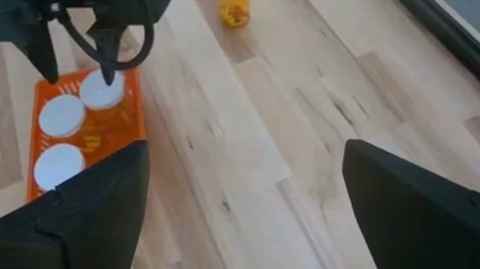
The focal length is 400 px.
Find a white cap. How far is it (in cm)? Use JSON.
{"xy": [62, 162], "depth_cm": 36.1}
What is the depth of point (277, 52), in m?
0.479
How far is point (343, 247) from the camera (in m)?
0.355
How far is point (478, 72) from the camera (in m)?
0.424
